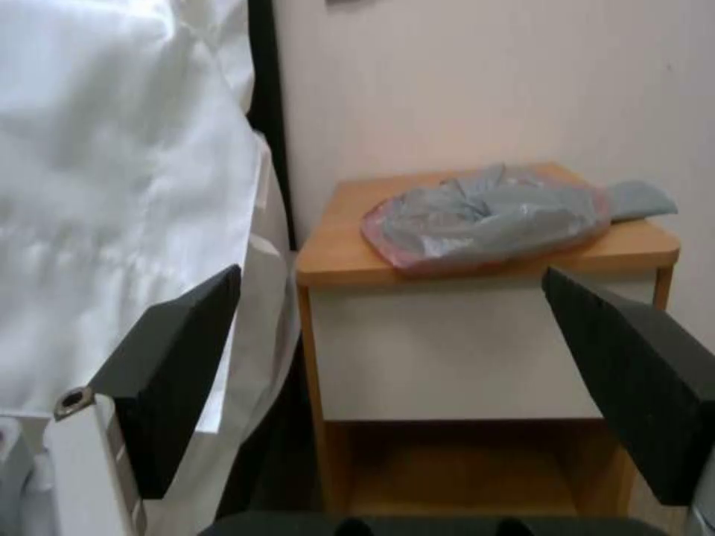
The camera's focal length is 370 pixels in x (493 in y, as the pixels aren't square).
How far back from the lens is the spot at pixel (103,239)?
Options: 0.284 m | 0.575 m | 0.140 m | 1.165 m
0.140 m
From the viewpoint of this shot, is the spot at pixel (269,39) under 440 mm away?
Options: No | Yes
No
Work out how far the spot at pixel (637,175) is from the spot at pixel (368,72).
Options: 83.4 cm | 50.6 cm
50.6 cm
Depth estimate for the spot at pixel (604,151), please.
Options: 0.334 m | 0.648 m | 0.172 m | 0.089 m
0.648 m
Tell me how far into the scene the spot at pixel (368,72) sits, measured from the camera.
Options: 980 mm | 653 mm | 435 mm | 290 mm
653 mm
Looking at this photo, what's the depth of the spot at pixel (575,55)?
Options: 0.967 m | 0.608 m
0.608 m
